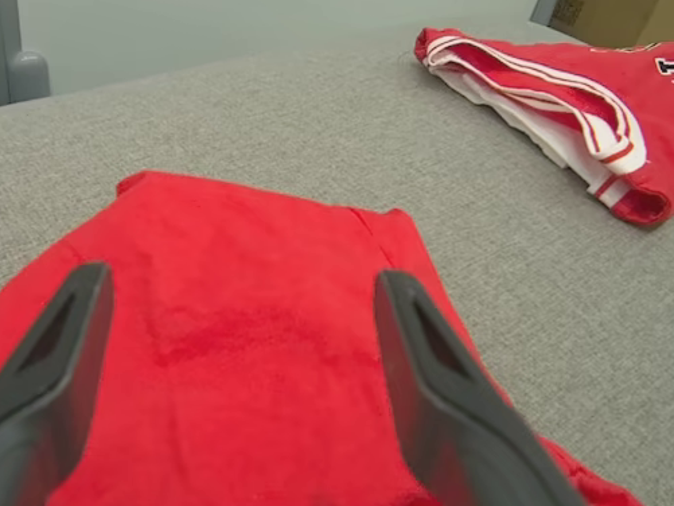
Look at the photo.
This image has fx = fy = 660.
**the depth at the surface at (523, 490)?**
7.6 cm

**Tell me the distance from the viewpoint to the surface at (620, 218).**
35.5 cm

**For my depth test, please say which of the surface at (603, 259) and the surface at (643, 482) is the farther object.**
The surface at (603, 259)

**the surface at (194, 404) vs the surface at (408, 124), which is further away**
The surface at (408, 124)

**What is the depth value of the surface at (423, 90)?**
41.0 cm

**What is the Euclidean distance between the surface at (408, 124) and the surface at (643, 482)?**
21.0 cm

